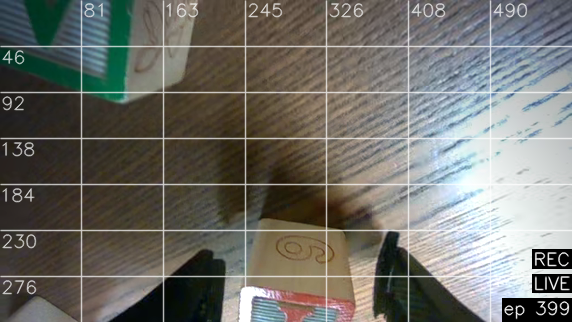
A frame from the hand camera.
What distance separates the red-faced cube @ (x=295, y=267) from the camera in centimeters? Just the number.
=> 8.0
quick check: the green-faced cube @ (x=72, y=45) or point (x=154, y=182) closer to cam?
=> green-faced cube @ (x=72, y=45)
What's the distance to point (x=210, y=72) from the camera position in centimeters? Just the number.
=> 8.3
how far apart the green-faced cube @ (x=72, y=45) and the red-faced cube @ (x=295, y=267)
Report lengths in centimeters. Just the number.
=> 7.2
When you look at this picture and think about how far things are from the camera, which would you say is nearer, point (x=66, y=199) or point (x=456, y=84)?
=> point (x=456, y=84)
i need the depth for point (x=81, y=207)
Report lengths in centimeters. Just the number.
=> 10.7
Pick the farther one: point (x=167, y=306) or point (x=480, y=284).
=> point (x=480, y=284)
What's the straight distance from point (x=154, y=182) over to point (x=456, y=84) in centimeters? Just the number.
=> 9.8
